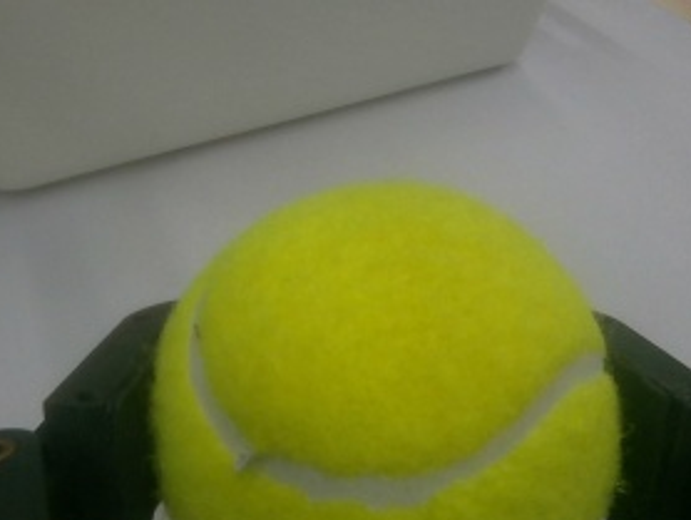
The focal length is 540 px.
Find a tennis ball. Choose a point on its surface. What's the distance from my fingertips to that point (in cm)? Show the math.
Where the fingertips would meet: pixel (359, 339), depth ≈ 11.2 cm
Tennis ball: pixel (386, 414), depth ≈ 6.3 cm
Ahead = object depth - fingertip depth = 6.3 - 11.2 = -4.9 cm
Right of the fingertips ≈ -0.1 cm
Down from the fingertips ≈ 0.5 cm
Distance = √(ahead² + right² + down²) = √((-4.9)² + (-0.1)² + 0.5²) = 4.9 cm
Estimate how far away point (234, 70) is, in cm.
19.7
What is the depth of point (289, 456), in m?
0.06
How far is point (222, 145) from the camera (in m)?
0.22
